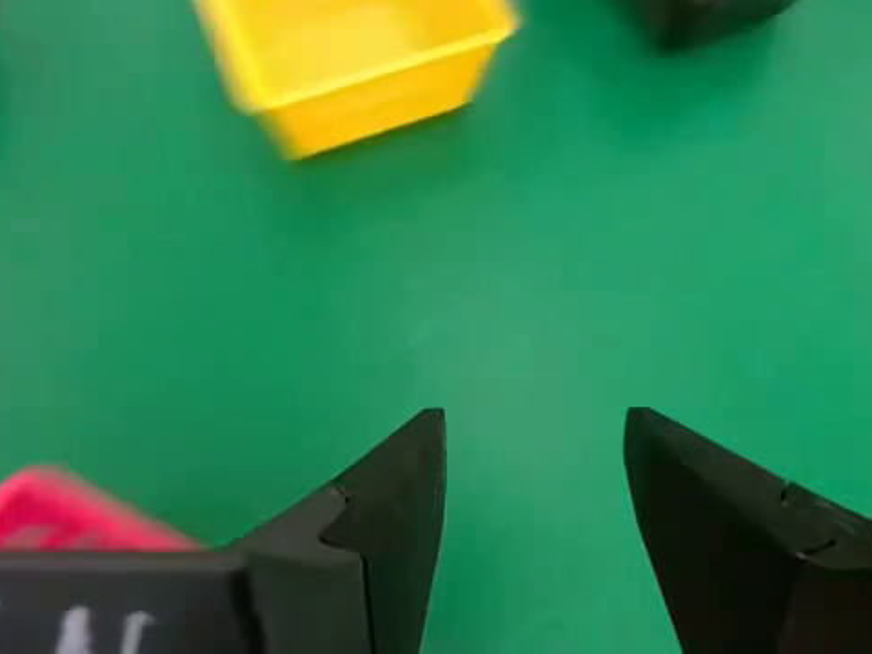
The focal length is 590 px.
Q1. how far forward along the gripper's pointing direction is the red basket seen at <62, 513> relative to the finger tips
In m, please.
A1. 0.044 m along the approach axis.

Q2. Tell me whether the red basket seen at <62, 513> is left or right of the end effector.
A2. Left for the red basket seen at <62, 513>.

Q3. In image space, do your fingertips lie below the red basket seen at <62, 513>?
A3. No.

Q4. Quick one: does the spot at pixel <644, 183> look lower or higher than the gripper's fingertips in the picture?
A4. The spot at pixel <644, 183> is higher in the picture.

